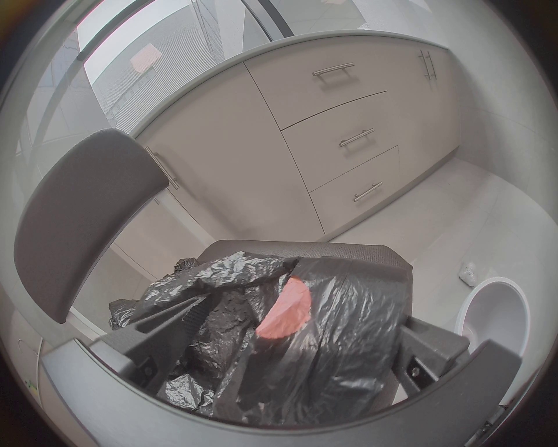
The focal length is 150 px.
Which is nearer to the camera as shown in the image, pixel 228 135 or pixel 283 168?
pixel 228 135

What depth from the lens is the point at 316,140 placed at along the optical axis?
1.368 ft

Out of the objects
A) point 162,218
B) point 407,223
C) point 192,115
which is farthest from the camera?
point 407,223

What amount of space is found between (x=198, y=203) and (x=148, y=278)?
477mm

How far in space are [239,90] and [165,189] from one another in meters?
0.306

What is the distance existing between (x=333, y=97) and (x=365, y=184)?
0.342m

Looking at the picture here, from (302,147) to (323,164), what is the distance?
0.093 m

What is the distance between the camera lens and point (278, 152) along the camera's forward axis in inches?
16.26

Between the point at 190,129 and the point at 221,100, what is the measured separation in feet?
0.365

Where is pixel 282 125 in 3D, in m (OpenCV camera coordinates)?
(0.010, -0.274, 0.375)

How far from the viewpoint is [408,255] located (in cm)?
48.3

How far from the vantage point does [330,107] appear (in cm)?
36.9

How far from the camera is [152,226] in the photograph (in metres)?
0.424

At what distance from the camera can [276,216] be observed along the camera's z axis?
525mm

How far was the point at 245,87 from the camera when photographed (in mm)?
301

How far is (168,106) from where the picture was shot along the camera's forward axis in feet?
0.887

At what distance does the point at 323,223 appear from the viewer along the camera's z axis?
1.938ft

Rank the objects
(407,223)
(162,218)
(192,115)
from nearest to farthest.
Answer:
(192,115)
(162,218)
(407,223)

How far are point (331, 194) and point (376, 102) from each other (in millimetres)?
377

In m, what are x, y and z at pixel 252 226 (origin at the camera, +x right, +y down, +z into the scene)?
(-0.094, 0.010, 0.522)

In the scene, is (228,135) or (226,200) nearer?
(228,135)

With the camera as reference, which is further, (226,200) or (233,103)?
(226,200)

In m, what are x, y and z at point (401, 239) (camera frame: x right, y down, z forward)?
(0.538, 0.071, 0.545)
